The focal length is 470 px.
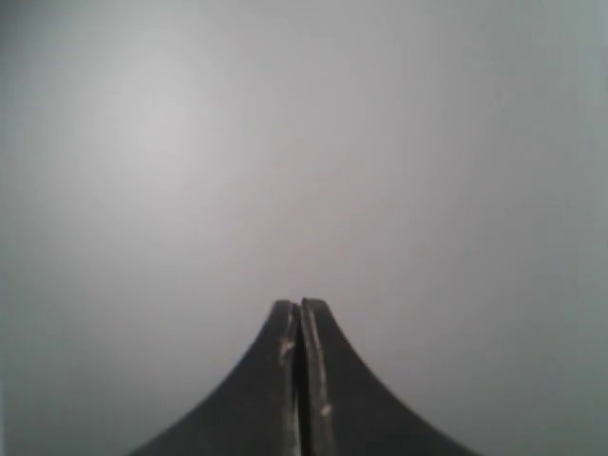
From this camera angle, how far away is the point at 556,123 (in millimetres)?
556

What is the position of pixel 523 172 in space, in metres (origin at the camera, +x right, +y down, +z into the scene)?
(0.256, -0.043, 0.545)

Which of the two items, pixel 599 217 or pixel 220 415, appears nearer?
pixel 220 415

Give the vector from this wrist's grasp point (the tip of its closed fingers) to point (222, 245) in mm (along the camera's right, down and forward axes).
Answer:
(-91, 10, 419)

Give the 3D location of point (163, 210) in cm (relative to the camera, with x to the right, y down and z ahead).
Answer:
(-16.4, 0.1, 55.3)

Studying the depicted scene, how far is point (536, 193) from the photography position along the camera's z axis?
1.768 ft

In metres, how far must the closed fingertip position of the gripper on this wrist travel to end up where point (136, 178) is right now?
0.492

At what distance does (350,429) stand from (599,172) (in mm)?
586

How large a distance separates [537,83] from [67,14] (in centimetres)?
60.0

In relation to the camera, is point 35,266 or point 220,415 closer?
point 220,415

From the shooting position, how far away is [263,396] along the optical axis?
2.95 inches

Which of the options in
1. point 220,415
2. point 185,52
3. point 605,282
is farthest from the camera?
point 185,52

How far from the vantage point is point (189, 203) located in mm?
552

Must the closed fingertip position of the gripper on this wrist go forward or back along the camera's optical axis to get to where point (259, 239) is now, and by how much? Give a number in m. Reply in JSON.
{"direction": "forward", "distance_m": 0.418}

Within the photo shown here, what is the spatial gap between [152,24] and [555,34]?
0.503 metres

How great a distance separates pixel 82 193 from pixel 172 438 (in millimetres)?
563

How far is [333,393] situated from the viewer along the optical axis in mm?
76

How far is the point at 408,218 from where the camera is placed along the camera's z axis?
0.537 m

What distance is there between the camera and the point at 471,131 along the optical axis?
55.7cm

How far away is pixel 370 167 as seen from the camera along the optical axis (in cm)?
55.1

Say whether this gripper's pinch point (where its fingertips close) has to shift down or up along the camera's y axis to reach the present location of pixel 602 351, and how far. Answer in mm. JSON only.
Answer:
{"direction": "down", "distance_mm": 119}

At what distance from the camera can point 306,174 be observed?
0.552 m

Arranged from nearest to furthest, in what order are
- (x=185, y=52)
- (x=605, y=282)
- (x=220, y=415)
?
(x=220, y=415) → (x=605, y=282) → (x=185, y=52)

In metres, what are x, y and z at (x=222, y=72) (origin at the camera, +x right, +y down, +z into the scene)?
(-0.099, -0.170, 0.584)

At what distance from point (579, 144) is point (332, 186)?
292mm

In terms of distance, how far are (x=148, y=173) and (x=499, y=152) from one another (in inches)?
16.36

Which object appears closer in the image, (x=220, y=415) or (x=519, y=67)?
(x=220, y=415)
